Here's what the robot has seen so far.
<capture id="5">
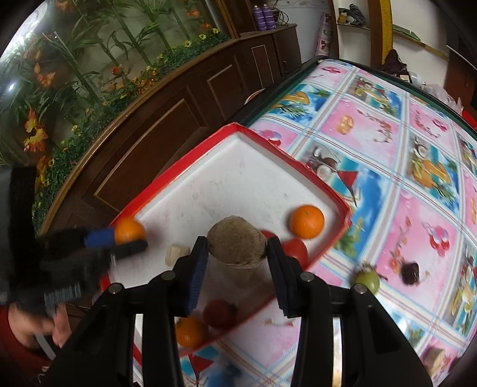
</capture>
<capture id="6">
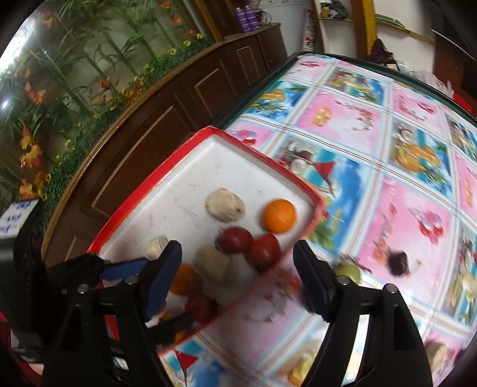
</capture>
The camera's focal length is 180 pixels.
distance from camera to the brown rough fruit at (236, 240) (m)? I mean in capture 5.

Somewhere near 0.107 m.

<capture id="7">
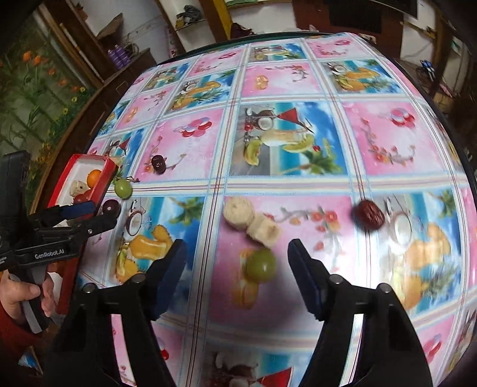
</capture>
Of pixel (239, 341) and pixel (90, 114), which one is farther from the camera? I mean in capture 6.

pixel (90, 114)

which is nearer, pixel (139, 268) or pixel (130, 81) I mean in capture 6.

pixel (139, 268)

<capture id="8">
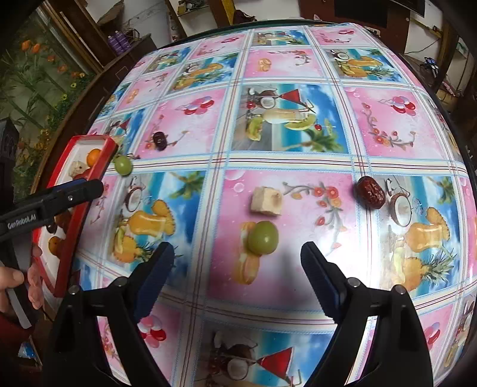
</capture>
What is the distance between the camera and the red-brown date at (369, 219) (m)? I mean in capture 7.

It's 0.121 m away.

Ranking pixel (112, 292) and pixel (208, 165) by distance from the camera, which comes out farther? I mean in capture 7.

Probably pixel (208, 165).

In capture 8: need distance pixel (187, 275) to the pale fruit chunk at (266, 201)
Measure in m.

Somewhere around 0.097 m.

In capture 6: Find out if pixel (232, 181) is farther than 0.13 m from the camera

yep

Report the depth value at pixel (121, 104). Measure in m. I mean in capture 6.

Roughly 0.666 m from the viewpoint.

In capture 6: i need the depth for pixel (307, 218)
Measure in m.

It's roughly 0.184 m from the lens.

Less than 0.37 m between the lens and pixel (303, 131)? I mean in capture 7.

yep

